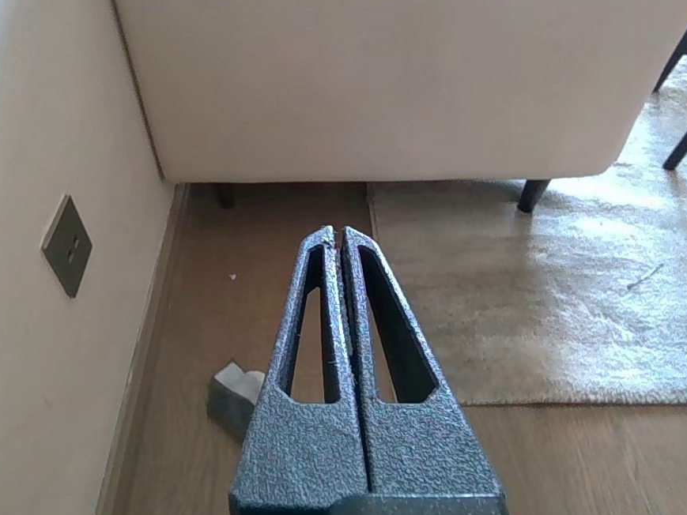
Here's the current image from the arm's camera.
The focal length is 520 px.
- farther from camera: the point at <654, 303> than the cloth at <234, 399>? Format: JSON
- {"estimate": true}
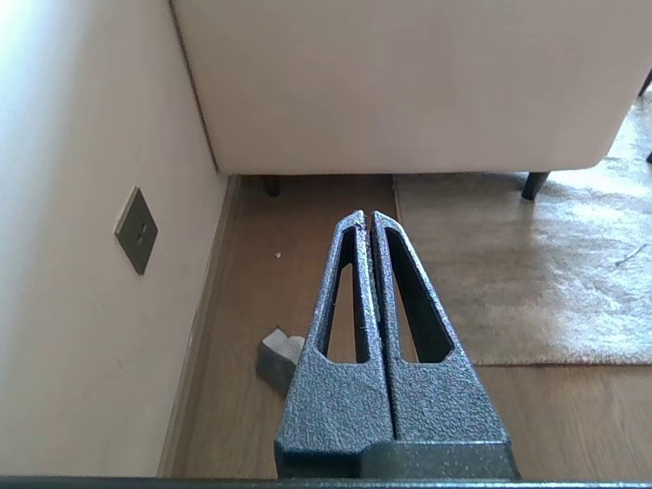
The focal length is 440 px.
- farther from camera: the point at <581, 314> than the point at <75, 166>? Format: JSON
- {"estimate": true}
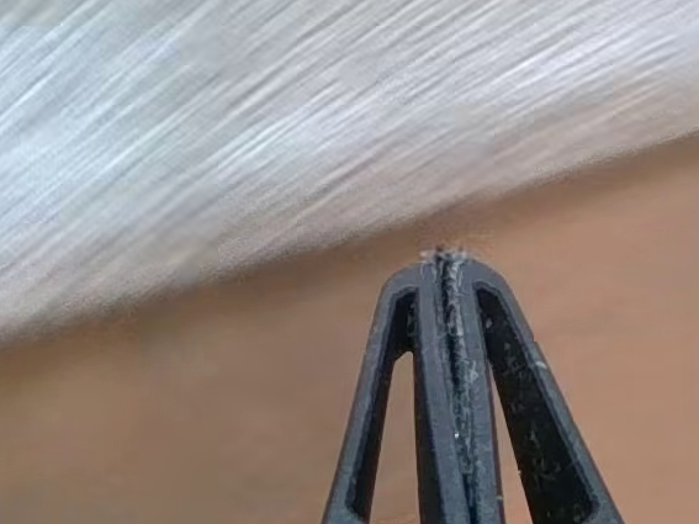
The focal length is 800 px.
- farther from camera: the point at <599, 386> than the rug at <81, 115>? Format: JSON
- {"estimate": true}
